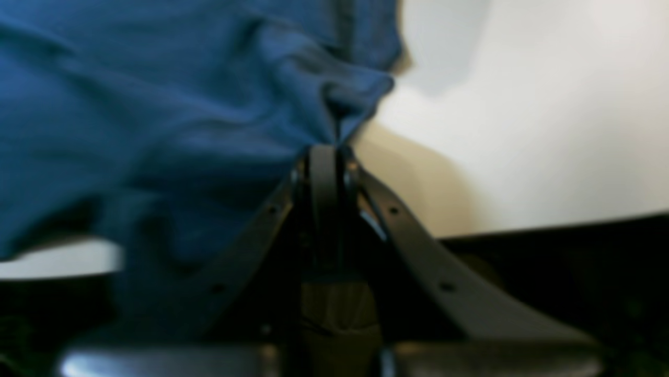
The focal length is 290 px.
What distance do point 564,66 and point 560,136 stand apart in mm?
60

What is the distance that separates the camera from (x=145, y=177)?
16.2 cm

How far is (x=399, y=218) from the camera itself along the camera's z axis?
79 mm

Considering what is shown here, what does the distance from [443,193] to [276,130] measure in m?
0.116

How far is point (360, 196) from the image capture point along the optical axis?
94 millimetres

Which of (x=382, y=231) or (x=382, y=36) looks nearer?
(x=382, y=231)

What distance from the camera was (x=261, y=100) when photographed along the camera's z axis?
17.7cm

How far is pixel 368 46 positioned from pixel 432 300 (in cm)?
18.3

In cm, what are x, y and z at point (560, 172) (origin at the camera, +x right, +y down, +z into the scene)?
(15.5, -1.1, 19.6)

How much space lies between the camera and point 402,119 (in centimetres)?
20.6

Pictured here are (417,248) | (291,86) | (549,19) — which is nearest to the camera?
(417,248)

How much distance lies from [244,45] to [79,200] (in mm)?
134

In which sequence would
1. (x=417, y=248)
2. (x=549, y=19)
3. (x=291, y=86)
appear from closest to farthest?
(x=417, y=248)
(x=291, y=86)
(x=549, y=19)

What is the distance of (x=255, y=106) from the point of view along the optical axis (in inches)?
6.96

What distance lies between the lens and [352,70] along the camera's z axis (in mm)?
188

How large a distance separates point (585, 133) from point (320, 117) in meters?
0.192

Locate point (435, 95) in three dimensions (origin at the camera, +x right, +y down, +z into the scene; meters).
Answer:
(0.074, -0.069, 0.211)

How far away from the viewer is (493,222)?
0.187 m

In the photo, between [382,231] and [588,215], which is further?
[588,215]

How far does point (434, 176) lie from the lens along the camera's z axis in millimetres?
195

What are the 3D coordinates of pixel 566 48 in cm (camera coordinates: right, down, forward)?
(18.0, -10.9, 22.1)

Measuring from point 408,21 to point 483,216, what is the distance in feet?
0.530

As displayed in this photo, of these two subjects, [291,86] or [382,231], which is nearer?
[382,231]
